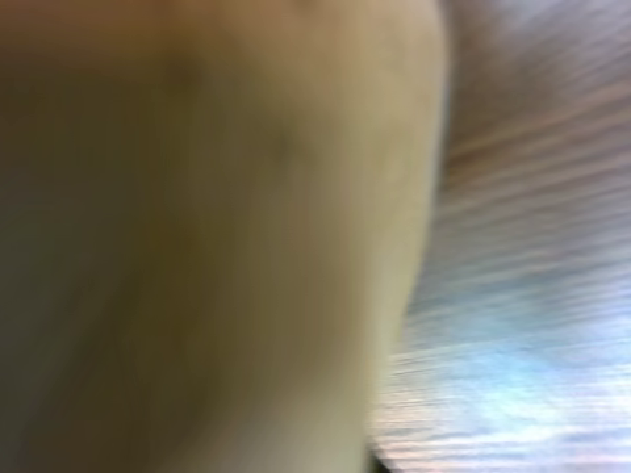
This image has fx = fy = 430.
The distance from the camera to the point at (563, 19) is 174 mm.
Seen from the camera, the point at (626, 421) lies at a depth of 223 mm.
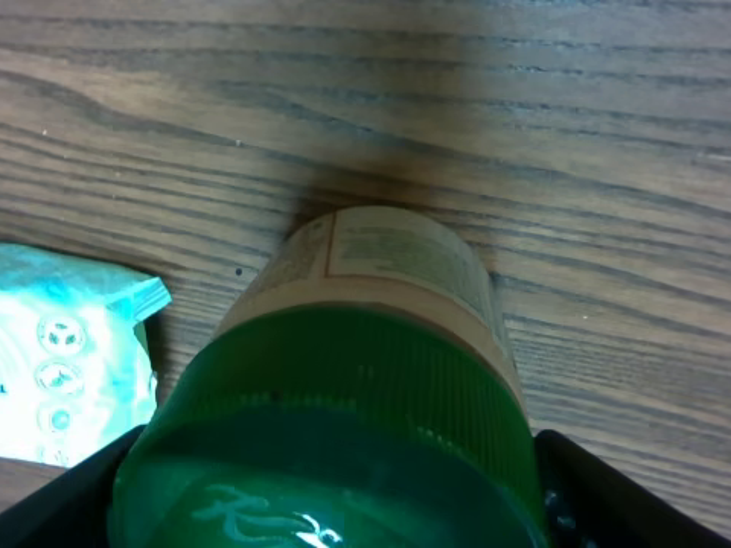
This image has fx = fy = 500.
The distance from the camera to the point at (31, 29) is 127 mm.
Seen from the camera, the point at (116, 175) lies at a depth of 141 mm.
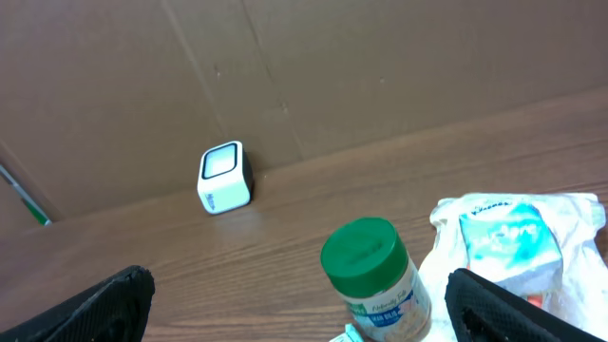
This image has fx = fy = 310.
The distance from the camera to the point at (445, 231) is 322 mm.
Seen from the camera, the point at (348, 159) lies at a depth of 584 mm.
